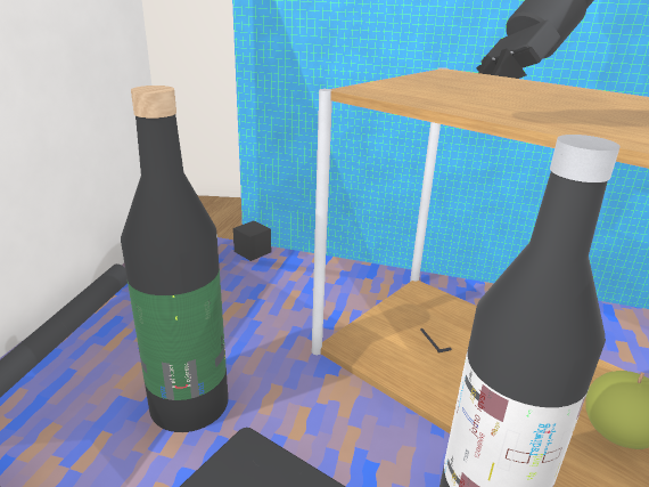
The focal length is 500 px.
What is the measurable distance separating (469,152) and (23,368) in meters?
0.807

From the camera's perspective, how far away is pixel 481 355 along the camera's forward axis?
0.318 m

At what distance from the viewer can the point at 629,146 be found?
0.306 meters

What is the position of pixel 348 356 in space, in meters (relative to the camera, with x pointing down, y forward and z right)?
(0.124, 0.552, 0.027)

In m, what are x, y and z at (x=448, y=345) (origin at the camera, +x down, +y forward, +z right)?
(0.116, 0.576, 0.141)

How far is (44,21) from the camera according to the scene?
53.6 cm

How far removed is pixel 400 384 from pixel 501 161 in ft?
1.910

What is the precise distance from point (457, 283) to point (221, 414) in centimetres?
38.3

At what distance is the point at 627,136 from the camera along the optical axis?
0.327 meters

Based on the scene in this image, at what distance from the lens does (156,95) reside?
13.60 inches

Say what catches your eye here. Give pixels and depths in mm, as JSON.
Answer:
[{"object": "bottle", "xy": [173, 276], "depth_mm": 387}, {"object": "block", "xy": [252, 240], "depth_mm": 734}]

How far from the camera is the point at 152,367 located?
432 mm

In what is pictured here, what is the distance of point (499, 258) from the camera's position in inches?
40.62

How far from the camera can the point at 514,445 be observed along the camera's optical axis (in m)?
0.321

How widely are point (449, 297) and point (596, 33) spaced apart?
20.38 inches

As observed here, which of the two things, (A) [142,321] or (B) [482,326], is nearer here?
(B) [482,326]

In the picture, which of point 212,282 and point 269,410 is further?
point 269,410

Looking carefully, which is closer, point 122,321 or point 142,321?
point 142,321
